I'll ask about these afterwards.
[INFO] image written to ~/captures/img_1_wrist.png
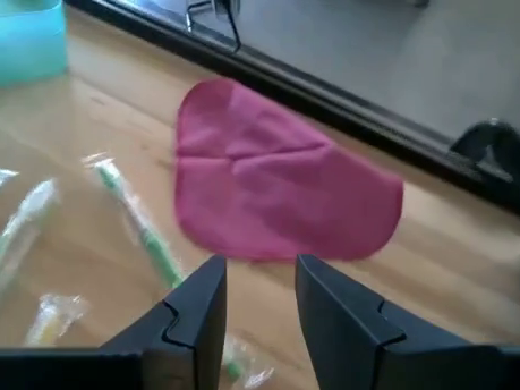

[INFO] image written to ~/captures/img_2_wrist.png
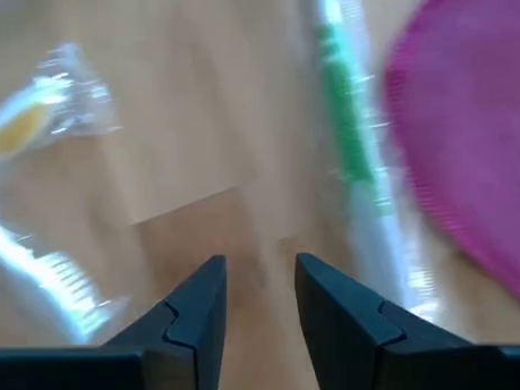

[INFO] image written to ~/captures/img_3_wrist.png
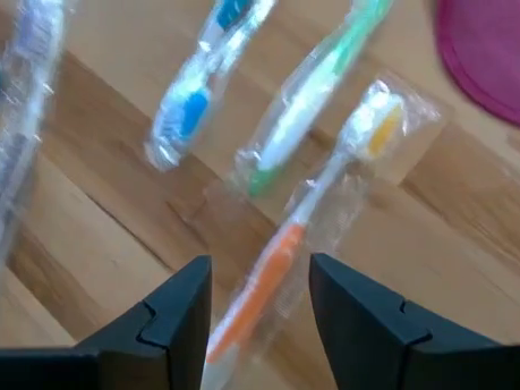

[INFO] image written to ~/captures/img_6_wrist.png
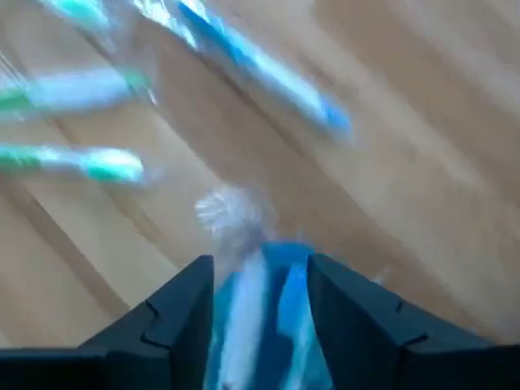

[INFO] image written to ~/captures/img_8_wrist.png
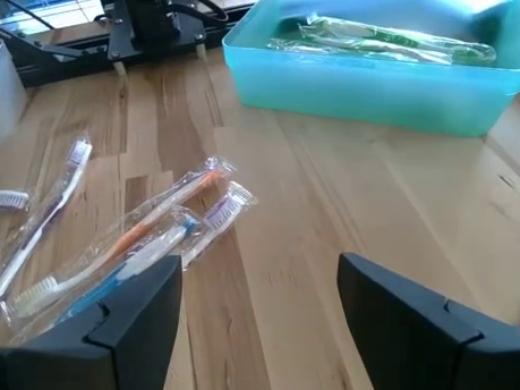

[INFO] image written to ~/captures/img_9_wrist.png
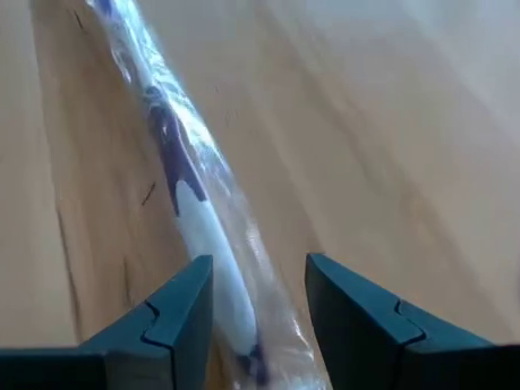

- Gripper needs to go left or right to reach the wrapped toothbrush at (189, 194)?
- left
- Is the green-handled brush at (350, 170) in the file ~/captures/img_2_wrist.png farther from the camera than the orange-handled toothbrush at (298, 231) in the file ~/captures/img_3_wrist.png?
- no
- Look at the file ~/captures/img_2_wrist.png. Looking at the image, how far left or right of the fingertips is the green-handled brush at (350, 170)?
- right: 0.027 meters
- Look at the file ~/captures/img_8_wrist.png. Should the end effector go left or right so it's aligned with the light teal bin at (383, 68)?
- right
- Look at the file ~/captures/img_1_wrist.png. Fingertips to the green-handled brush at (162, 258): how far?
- about 0.166 meters
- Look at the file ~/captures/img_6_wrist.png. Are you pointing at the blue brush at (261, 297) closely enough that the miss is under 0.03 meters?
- no
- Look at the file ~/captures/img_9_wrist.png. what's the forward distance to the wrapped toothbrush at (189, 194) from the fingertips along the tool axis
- about 0.032 meters
